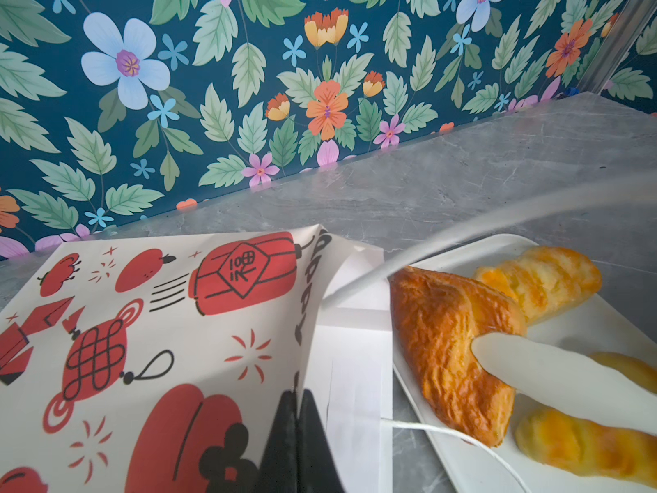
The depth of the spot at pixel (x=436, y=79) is 49.2 cm.
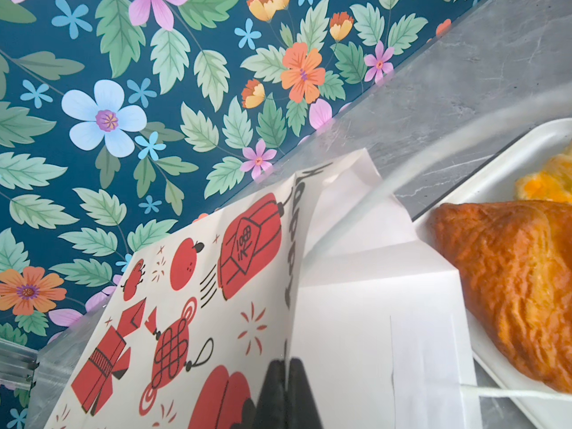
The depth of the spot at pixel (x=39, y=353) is 47.9 cm.
